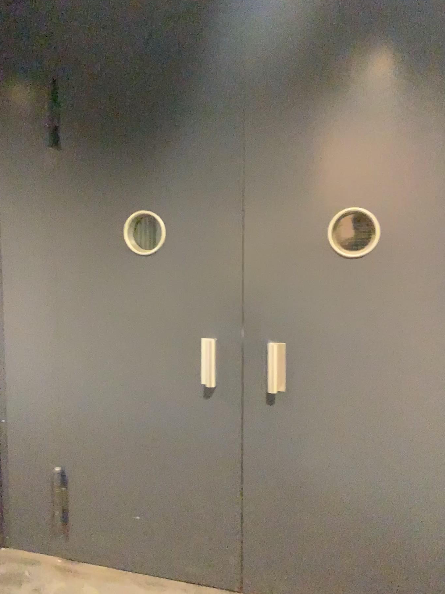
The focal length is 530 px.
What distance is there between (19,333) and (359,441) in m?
1.62

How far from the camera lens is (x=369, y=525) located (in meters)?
2.12

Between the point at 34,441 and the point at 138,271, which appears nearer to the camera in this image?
the point at 138,271

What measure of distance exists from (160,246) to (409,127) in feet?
3.59

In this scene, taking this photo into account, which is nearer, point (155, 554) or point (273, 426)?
point (273, 426)

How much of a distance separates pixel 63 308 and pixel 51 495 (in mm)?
917

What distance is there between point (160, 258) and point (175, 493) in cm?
104

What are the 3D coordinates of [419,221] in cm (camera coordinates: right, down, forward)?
(74, -28, 196)

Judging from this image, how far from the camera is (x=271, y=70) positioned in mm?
2060

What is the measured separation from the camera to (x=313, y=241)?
2081 millimetres

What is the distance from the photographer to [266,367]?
2172 mm

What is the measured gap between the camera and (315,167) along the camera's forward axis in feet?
6.72

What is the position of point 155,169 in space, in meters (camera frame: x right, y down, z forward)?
(-0.29, -0.54, 2.24)

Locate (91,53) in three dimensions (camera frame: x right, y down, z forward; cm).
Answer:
(-57, -106, 228)

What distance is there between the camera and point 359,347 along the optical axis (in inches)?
81.3

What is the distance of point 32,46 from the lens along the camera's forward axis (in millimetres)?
2353

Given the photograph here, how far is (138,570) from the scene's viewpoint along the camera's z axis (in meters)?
2.44

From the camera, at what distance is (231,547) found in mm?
2292

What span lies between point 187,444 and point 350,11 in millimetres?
1863

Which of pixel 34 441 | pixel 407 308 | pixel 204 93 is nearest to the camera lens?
pixel 407 308

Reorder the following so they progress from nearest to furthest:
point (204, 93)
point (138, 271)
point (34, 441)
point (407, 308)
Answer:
1. point (407, 308)
2. point (204, 93)
3. point (138, 271)
4. point (34, 441)

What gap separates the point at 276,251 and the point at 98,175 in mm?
864

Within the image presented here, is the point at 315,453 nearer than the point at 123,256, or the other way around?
the point at 315,453
